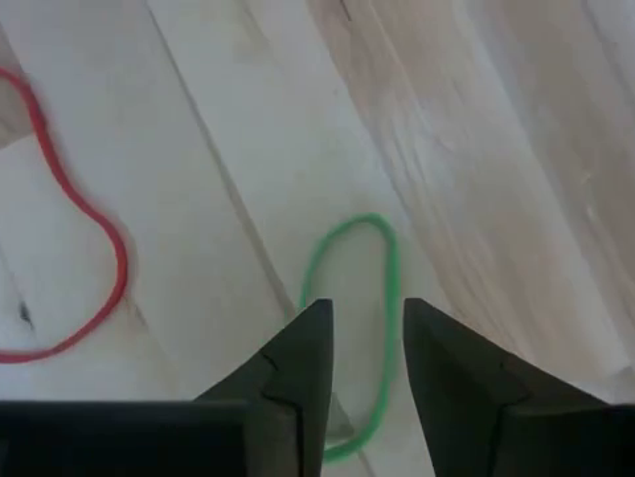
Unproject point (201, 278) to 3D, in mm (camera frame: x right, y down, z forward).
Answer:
(-36, 12, 134)

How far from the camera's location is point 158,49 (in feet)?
0.437

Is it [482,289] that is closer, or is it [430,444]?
[430,444]

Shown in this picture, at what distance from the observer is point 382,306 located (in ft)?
0.436

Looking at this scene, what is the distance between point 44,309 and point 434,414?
0.396 ft

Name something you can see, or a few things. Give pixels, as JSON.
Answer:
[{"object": "green rubber band", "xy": [359, 305]}]

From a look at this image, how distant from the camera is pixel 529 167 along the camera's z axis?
0.131 metres

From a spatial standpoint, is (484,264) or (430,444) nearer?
(430,444)

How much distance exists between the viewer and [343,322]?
0.437 feet

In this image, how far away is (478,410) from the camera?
6.5 centimetres

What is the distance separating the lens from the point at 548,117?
0.130 m

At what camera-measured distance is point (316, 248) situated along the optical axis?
13.3cm

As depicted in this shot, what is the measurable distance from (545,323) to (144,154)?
0.441ft

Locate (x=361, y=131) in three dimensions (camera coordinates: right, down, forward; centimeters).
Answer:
(1.4, -3.2, 13.2)

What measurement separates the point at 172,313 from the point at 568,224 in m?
0.125

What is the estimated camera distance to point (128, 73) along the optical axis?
13.4cm

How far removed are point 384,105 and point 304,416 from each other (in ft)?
0.324

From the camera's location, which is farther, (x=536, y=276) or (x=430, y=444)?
(x=536, y=276)
